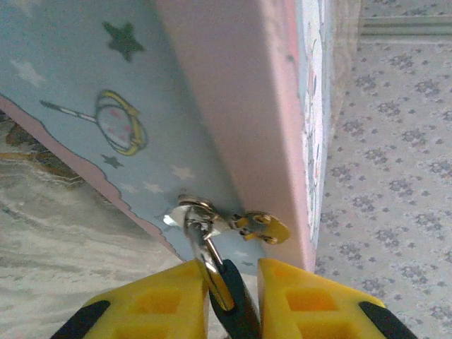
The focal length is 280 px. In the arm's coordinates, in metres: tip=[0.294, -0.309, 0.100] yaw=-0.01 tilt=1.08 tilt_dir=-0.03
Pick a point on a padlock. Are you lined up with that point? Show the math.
Padlock: pixel (232, 303)
Where the gripper would land, going straight down: (75, 206)
Error right in the image ≈ -0.013 m, after correcting for the viewing angle (in raw pixels, the point is right of the landing spot)
Error up in the image ≈ 0.006 m, after correcting for the viewing angle (in raw pixels, the point is below the landing spot)
Image right, in the arm's axes = (cos(yaw), sin(yaw)) = (cos(-0.01), sin(-0.01)) = (1.000, -0.010)
Image up, in the arm's axes = (-sin(yaw), cos(yaw)) = (0.010, 1.000)
Move = error right * image right + error up * image up = -0.013 * (1.000, -0.010) + 0.006 * (0.010, 1.000) = (-0.013, 0.006) m
New position = tip + move = (0.294, -0.309) + (-0.013, 0.006) = (0.281, -0.303) m
Distance to move = sqrt((-0.013)^2 + 0.006^2) = 0.014 m
Lined up (within 0.02 m)? 0.014 < 0.02, so yes
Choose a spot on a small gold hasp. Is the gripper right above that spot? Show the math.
Small gold hasp: pixel (267, 228)
Where the gripper would land, going straight down: (75, 206)
Error right in the image ≈ 0.007 m
Error up in the image ≈ 0.018 m, after correcting for the viewing angle (in raw pixels, the point is below the landing spot)
Image right, in the arm's axes = (cos(yaw), sin(yaw)) = (cos(-0.01), sin(-0.01)) = (1.000, -0.010)
Image up, in the arm's axes = (-sin(yaw), cos(yaw)) = (0.010, 1.000)
Move = error right * image right + error up * image up = 0.007 * (1.000, -0.010) + 0.018 * (0.010, 1.000) = (0.007, 0.018) m
New position = tip + move = (0.294, -0.309) + (0.007, 0.018) = (0.301, -0.291) m
Distance to move = sqrt(0.007^2 + 0.018^2) = 0.019 m
Lined up (within 0.02 m)? 0.019 < 0.02, so yes
